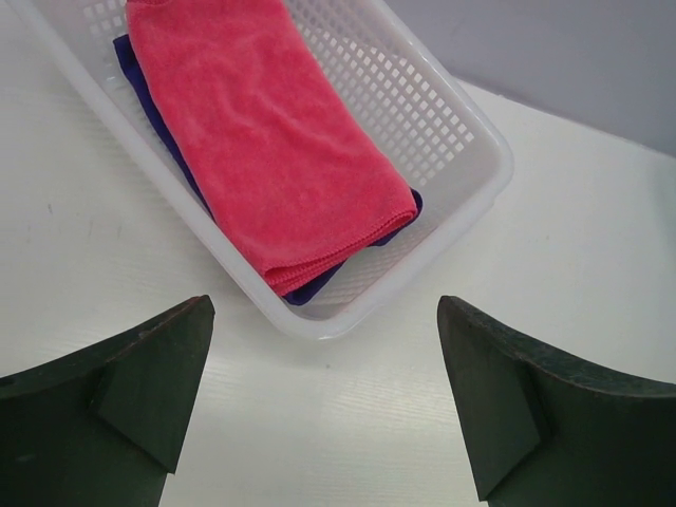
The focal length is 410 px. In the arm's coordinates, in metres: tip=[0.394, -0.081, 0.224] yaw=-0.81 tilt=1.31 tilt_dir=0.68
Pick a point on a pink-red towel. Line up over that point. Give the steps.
Pink-red towel: pixel (299, 187)
Going straight down, the gripper lands at: (256, 378)
Error right in the image ≈ 0.019 m
Error up in the image ≈ 0.152 m
Image right, in the arm's axes = (cos(yaw), sin(yaw)) = (cos(-0.81), sin(-0.81)) = (0.689, -0.724)
Image up, in the arm's axes = (-sin(yaw), cos(yaw)) = (0.724, 0.689)
Move = error right × image right + error up × image up = 0.019 × (0.689, -0.724) + 0.152 × (0.724, 0.689) = (0.123, 0.091) m
Goal = tip + move = (0.394, -0.081) + (0.123, 0.091) = (0.517, 0.010) m
Length of the move = √(0.123² + 0.091²) = 0.153 m
Lined up already (within 0.02 m)? 0.153 ≥ 0.02, so no
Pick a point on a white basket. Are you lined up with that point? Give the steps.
White basket: pixel (439, 142)
Going straight down, the gripper lands at: (256, 378)
Error right in the image ≈ 0.148 m
Error up in the image ≈ 0.214 m
Image right, in the arm's axes = (cos(yaw), sin(yaw)) = (cos(-0.81), sin(-0.81)) = (0.689, -0.724)
Image up, in the arm's axes = (-sin(yaw), cos(yaw)) = (0.724, 0.689)
Move = error right × image right + error up × image up = 0.148 × (0.689, -0.724) + 0.214 × (0.724, 0.689) = (0.257, 0.040) m
Goal = tip + move = (0.394, -0.081) + (0.257, 0.040) = (0.651, -0.041) m
Length of the move = √(0.257² + 0.040²) = 0.260 m
Lined up (within 0.02 m)? 0.260 ≥ 0.02, so no
